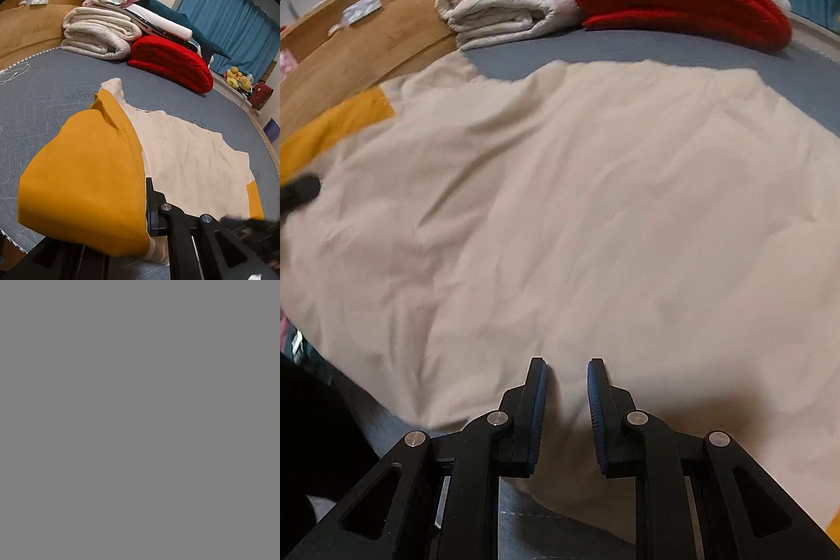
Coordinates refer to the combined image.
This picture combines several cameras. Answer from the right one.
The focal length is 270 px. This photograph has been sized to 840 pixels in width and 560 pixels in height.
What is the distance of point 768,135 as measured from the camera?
0.145 m

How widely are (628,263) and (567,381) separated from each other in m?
0.067

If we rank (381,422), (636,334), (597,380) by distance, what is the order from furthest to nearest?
(381,422), (636,334), (597,380)

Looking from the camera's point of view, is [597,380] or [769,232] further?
[769,232]

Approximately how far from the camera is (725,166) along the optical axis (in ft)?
0.477

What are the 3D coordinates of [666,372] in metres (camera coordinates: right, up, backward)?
(0.049, -0.042, -0.113)

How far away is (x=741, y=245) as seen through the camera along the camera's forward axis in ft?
0.421

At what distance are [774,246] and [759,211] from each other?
0.024m

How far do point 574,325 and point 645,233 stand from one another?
0.063 m

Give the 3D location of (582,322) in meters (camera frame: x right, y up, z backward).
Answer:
(0.011, -0.021, -0.132)

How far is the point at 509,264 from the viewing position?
0.151 m

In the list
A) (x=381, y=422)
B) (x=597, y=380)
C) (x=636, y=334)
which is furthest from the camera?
(x=381, y=422)

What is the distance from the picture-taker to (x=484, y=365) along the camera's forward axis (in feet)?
0.419

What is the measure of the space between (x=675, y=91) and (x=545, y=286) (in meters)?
0.206

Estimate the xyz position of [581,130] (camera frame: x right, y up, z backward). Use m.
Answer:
(0.016, 0.112, -0.182)

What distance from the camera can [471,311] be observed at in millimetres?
142

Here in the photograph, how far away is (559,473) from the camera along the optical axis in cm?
10.3

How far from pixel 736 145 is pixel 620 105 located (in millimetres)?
96

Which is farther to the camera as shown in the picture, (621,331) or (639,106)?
(639,106)

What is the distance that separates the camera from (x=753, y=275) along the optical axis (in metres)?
0.121

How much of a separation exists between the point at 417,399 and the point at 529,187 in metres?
0.146

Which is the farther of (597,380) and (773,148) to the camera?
(773,148)

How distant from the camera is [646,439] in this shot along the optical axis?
6.6cm
